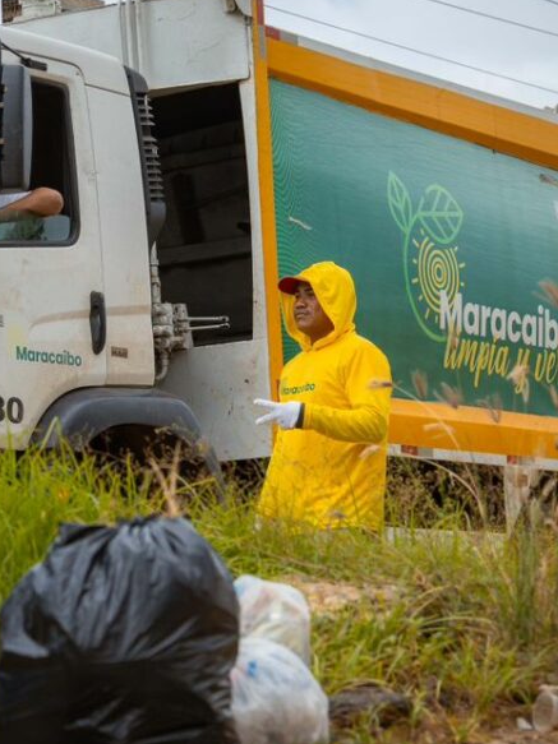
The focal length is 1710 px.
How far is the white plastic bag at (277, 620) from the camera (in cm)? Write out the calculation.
Edges: (236, 578), (309, 665)
True size ≈ 31.0 cm
Size in the image = √((309 − 236)² + (665 − 578)²) = 114 px
Depth = focal length × true size ÷ size in the image = 1710 × 31.0 ÷ 114 = 465.0 cm
